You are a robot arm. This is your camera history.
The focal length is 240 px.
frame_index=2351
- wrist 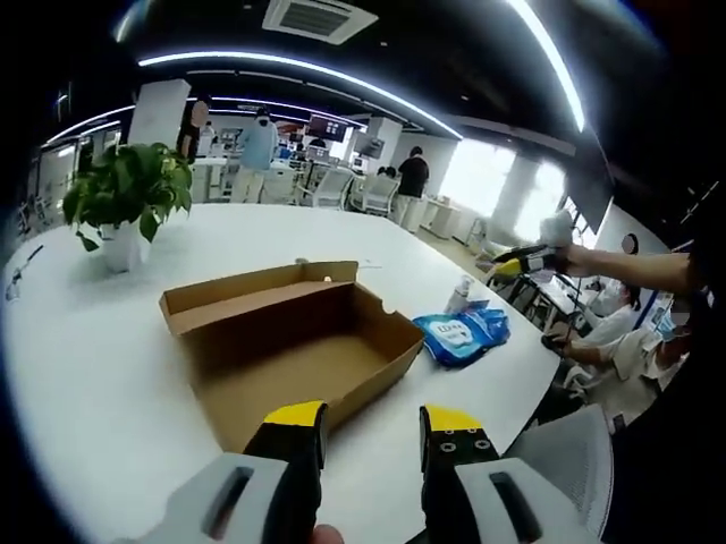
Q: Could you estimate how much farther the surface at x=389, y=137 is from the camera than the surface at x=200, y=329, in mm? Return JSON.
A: {"value_mm": 4772}
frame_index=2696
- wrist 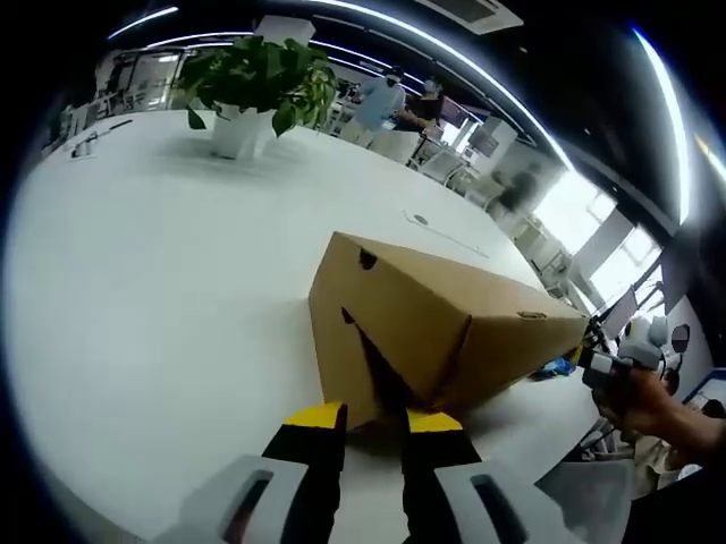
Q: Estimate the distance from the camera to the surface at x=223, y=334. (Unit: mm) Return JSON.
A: {"value_mm": 184}
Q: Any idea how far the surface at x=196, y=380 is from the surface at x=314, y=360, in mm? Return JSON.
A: {"value_mm": 112}
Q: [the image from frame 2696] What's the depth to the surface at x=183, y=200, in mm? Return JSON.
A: {"value_mm": 258}
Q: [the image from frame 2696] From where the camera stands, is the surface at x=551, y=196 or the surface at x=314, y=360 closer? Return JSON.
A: {"value": "surface at x=314, y=360"}
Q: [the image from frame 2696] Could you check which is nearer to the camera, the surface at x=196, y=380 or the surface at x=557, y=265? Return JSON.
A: {"value": "surface at x=196, y=380"}
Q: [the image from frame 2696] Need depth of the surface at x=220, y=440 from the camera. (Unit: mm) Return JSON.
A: {"value_mm": 127}
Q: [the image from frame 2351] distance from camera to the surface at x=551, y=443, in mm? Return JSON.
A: {"value_mm": 232}
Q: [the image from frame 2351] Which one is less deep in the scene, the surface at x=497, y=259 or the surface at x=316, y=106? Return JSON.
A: {"value": "surface at x=497, y=259"}
